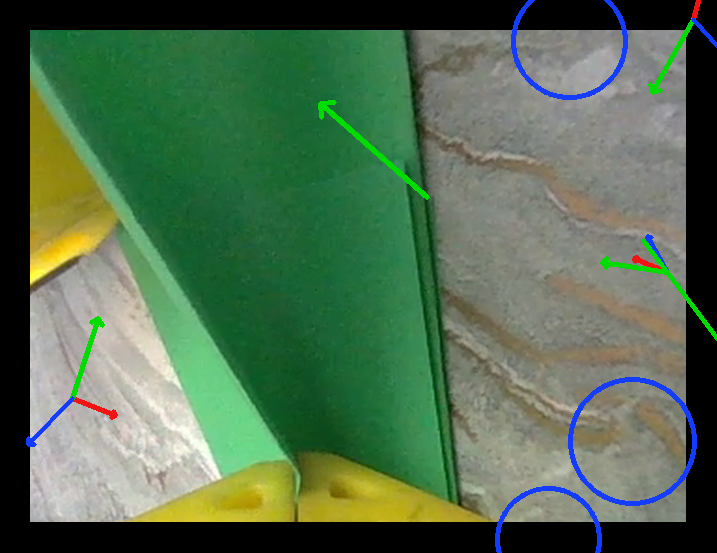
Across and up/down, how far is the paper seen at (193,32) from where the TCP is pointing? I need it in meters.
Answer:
It needs 0.012 metres to the left and 0.055 metres up.
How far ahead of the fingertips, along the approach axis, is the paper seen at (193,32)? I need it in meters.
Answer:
0.017 metres in the pointing direction.
